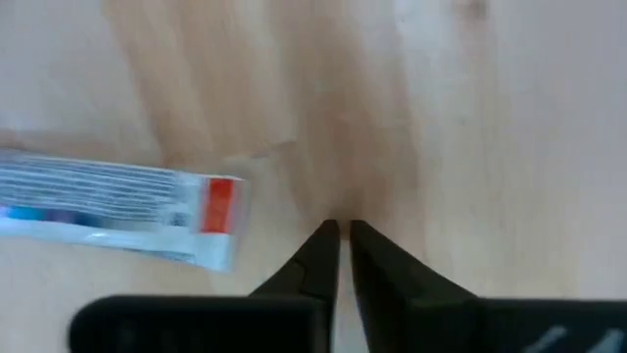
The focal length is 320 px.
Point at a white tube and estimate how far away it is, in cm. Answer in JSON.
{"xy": [119, 208], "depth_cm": 9.9}
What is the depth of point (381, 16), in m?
0.089
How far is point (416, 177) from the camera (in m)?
0.105
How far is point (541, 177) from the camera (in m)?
0.106
